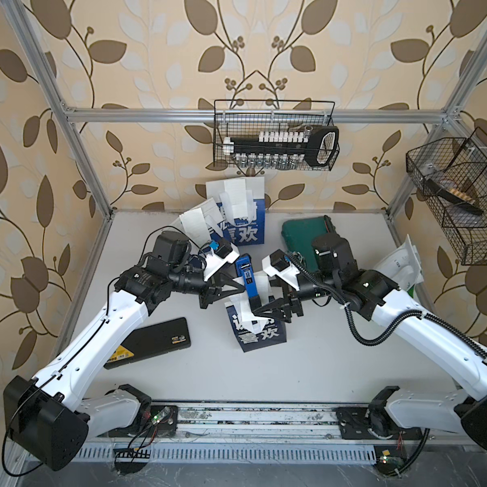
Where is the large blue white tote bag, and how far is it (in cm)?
(242, 232), 106.4 cm
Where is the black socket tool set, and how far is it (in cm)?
(319, 146), 85.5 cm
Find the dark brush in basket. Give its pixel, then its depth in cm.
(459, 197), 76.5 cm
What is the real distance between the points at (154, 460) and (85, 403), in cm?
31.1
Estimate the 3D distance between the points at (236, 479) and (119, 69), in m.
1.094
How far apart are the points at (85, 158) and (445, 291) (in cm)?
129.7
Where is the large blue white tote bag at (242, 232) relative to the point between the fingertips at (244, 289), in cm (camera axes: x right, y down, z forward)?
1.1, -14.1, 38.4
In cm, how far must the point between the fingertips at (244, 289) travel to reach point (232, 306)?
7.6
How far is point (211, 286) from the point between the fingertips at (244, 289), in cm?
10.7
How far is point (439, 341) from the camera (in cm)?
45.3
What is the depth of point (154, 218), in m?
1.238
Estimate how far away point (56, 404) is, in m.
0.388
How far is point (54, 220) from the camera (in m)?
0.909
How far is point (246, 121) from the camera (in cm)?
93.9
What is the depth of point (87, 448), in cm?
72.2
